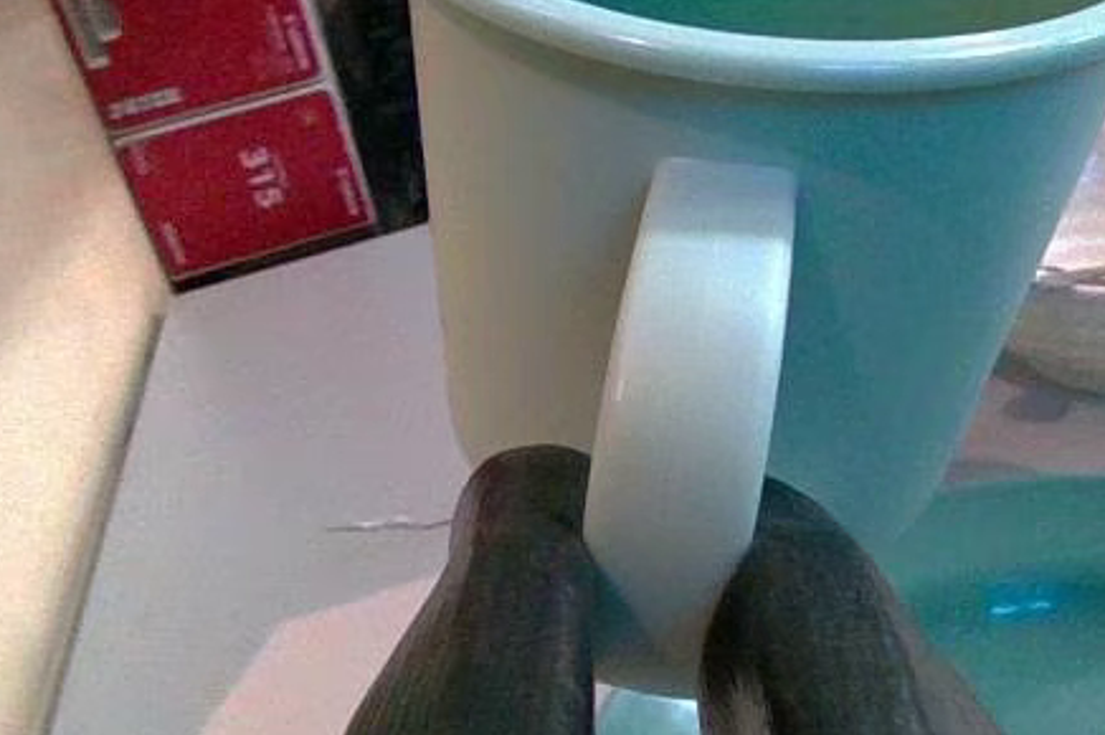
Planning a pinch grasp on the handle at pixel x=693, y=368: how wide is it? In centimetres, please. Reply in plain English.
About 1.2 centimetres.
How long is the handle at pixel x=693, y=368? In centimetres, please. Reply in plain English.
4.3 centimetres end to end.
